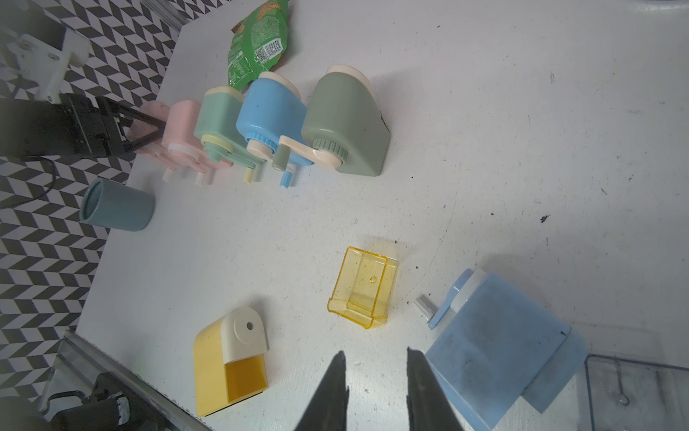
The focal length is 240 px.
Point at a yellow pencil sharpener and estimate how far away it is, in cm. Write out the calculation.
Position in the image: (360, 297)
Edges: (337, 279), (388, 297)
Size in the image = √((388 - 337)² + (297 - 279)²) = 54 px
Physical size ≈ 5.4 cm
Depth = focal length · physical size / size in the image = 240 · 5.4 / 54 = 24.0 cm
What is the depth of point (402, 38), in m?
0.294
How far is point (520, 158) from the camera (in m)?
0.208
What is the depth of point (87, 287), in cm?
51.5
